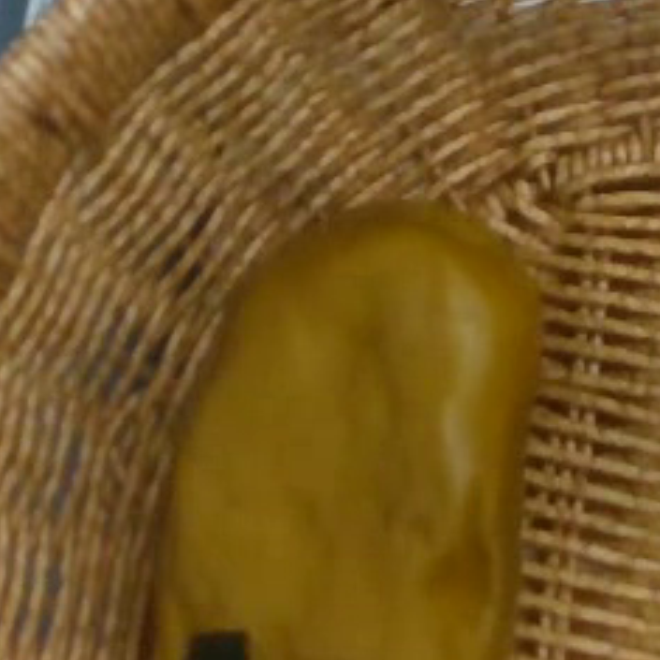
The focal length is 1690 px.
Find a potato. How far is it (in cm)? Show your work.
Location: (360, 490)
Edge pixels: (174, 469), (519, 518)
Span in pixels = sqrt((519 - 174)^2 + (518 - 469)^2) = 348 px
True span ≈ 5.2 cm
Depth = focal length * true span / span in pixels = 1690 * 5.2 / 348 = 25.3 cm
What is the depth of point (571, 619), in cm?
28.9
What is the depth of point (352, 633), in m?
0.243
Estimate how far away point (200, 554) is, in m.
0.250
